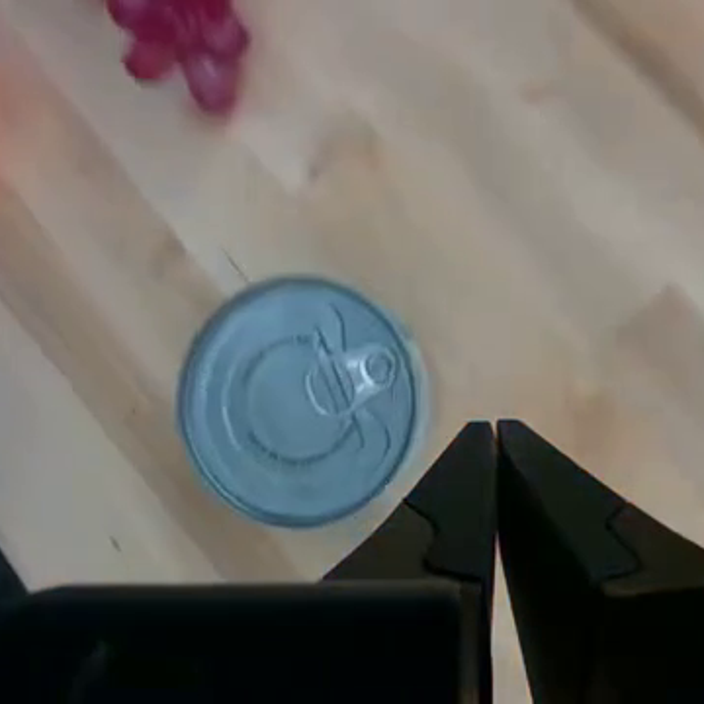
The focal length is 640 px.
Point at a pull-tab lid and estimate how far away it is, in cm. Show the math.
Position in the image: (302, 384)
Opposite edges: (221, 494), (377, 308)
Span in the image = √((377 − 221)² + (494 − 308)²) = 243 px
Real span ≈ 8.2 cm
Distance = focal length × real span ÷ span in the image = 640 × 8.2 ÷ 243 = 21.6 cm
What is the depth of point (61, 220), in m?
0.267
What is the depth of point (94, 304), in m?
0.262
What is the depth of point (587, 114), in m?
0.239
